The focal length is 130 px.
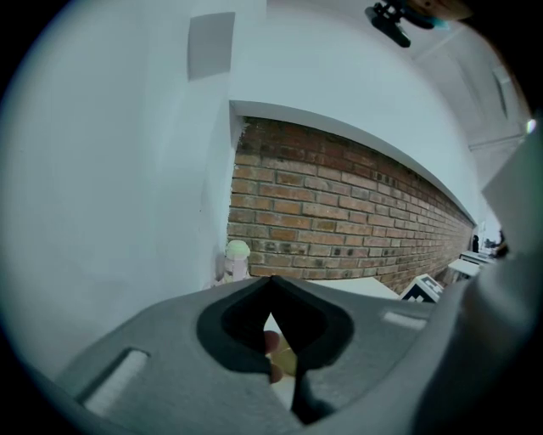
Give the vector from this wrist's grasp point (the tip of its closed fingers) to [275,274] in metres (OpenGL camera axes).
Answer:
(0.010, -0.214, -0.433)

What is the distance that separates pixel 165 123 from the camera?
26.0 centimetres

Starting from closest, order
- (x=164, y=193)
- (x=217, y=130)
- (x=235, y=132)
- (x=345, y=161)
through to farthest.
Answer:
(x=164, y=193) < (x=217, y=130) < (x=235, y=132) < (x=345, y=161)

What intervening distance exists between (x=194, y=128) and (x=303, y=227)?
0.52 meters

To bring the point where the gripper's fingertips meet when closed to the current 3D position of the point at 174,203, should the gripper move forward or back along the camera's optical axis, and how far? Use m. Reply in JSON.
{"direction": "forward", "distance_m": 0.183}

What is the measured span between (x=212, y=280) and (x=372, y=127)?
2.840 ft

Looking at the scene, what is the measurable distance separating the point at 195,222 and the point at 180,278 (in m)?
0.18

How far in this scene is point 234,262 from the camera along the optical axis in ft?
1.25

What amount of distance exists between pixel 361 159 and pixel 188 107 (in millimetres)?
747

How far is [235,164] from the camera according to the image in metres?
0.49

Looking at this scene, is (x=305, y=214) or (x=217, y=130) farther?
(x=305, y=214)

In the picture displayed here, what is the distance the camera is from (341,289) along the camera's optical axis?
49.1cm

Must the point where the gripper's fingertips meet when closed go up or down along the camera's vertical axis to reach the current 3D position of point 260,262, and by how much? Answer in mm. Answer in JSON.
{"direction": "down", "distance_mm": 154}

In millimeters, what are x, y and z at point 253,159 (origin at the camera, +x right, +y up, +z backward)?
(-75, 231, -500)

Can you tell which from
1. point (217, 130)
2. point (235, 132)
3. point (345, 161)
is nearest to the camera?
point (217, 130)

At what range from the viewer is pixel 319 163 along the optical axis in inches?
20.63

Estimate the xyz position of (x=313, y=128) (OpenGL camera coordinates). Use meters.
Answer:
(0.193, 0.397, -0.506)

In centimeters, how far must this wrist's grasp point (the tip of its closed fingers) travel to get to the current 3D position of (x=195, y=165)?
33.1

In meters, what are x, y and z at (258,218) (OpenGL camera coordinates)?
(-0.053, -0.014, -0.519)

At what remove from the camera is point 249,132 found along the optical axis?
19.20 inches

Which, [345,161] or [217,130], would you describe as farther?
[345,161]

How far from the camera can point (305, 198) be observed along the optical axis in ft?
1.74

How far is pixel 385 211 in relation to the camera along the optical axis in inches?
22.67

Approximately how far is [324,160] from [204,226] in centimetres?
54.4

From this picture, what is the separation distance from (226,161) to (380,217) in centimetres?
80.2

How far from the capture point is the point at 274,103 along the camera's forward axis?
1.122 ft

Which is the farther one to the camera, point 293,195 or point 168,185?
point 293,195
